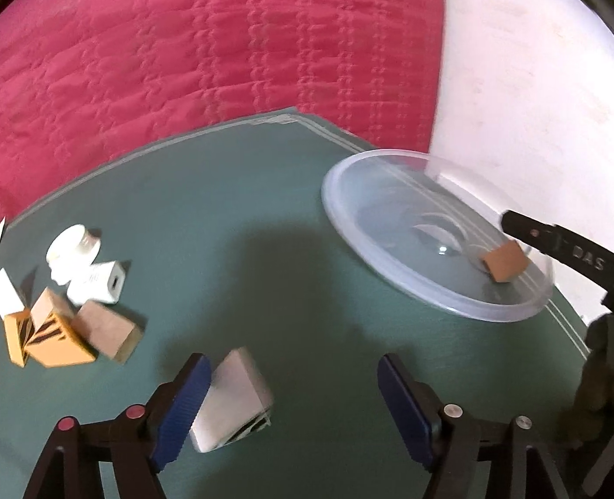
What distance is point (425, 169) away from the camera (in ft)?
0.97

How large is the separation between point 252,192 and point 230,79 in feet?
1.05

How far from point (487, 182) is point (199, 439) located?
350 mm

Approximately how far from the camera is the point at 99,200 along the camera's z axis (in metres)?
0.28

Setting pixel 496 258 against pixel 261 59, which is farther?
pixel 261 59

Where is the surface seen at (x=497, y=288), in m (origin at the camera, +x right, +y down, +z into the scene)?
(0.165, 0.028, 0.188)

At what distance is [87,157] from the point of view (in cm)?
34.7

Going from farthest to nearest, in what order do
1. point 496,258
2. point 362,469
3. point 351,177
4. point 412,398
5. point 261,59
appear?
point 261,59, point 351,177, point 496,258, point 362,469, point 412,398

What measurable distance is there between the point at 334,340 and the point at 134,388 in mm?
128

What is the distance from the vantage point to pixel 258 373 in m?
0.14

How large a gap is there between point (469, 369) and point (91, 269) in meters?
0.28

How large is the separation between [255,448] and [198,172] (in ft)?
1.00

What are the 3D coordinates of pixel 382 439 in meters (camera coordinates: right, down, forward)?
(0.041, 0.096, 0.109)

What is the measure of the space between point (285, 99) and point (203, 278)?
0.46m

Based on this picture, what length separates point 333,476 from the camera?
0.10 metres

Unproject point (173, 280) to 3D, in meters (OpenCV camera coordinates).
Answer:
(-0.101, 0.021, 0.184)

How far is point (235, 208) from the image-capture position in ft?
0.82

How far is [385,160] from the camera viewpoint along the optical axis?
28.2 cm

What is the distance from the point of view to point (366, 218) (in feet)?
0.79

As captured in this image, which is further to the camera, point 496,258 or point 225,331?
point 496,258

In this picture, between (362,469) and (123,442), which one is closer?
(123,442)

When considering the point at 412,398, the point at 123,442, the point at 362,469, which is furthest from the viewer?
the point at 362,469

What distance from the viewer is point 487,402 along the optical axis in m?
0.12
